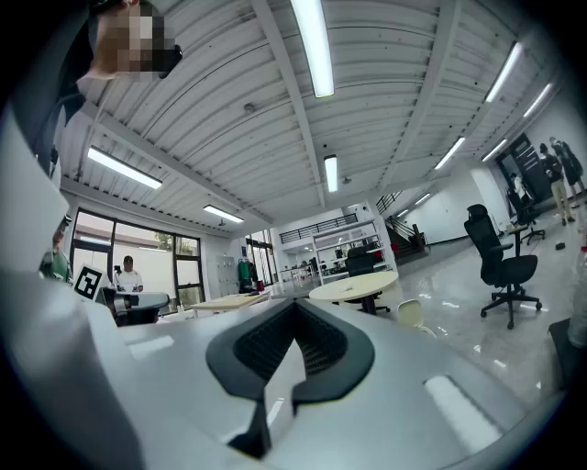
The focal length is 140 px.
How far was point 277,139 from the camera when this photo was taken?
187.2cm

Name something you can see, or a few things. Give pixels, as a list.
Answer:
- table (354, 286)

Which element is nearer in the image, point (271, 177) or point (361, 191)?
point (271, 177)

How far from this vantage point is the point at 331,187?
2905mm

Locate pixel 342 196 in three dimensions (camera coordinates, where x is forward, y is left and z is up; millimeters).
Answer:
(4354, -1463, 1103)

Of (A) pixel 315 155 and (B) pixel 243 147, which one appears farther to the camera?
(A) pixel 315 155

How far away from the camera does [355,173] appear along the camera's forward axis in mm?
3089

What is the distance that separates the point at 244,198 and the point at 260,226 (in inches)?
71.04

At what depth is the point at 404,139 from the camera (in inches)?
79.67

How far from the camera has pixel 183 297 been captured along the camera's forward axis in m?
3.156

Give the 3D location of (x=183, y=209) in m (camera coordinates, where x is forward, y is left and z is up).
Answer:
(2.886, 2.864, 0.523)

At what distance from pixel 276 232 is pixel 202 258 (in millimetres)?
3416

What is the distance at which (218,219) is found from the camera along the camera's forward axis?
3.978 m

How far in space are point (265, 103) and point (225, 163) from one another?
1189mm

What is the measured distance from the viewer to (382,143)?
224.3cm

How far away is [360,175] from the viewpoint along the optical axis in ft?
10.904

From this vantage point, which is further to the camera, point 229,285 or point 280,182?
point 229,285

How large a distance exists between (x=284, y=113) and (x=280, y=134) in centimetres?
34.1
